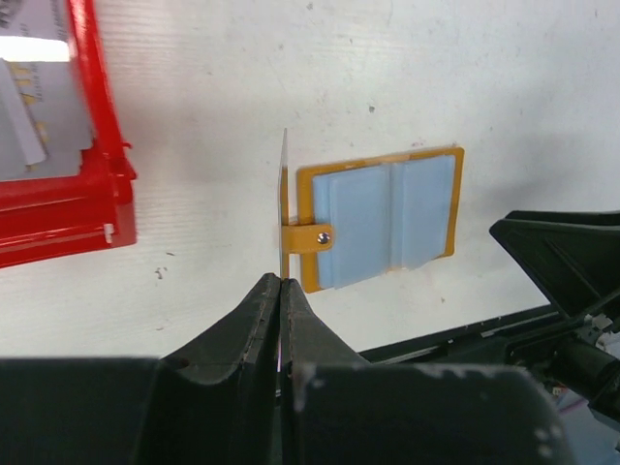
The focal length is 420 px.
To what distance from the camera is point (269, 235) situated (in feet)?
1.062

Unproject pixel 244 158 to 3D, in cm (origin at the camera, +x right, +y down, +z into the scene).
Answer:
(-4.7, -5.2, 29.6)

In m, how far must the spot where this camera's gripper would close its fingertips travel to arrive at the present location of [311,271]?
0.196

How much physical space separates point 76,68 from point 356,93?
0.189 metres

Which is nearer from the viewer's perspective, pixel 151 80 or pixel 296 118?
pixel 151 80

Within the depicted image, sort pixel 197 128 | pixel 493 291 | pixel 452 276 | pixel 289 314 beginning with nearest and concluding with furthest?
pixel 289 314
pixel 197 128
pixel 452 276
pixel 493 291

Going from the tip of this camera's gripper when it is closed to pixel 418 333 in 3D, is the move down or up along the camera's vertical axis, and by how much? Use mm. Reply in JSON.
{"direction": "down", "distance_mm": 85}

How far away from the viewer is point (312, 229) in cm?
32.1

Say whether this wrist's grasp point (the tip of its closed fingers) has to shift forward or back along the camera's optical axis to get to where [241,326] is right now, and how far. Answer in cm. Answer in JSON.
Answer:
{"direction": "back", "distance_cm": 5.4}

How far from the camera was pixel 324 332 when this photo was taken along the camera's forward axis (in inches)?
3.66

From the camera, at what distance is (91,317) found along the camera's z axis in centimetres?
28.3

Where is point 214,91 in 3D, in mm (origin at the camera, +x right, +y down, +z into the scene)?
(-63, -92, 274)

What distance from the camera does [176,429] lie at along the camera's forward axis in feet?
0.137

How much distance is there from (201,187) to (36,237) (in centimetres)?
10.6

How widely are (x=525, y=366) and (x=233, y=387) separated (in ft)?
1.828

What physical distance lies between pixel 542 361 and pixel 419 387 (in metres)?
0.591

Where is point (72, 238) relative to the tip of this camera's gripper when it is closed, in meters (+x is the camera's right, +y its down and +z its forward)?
(-0.122, -0.015, 0.078)

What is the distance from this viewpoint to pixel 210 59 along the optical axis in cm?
26.7

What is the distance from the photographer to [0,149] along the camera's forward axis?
219mm

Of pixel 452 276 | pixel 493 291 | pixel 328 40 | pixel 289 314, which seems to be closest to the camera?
pixel 289 314

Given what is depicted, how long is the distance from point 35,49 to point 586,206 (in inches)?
21.25

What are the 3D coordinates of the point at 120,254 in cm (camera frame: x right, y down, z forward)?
(-12.9, 1.5, 27.9)

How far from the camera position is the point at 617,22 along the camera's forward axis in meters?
0.417

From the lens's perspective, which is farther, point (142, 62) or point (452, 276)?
point (452, 276)

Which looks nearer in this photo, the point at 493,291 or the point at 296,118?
the point at 296,118

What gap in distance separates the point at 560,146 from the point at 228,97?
0.349m

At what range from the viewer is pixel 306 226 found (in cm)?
32.1
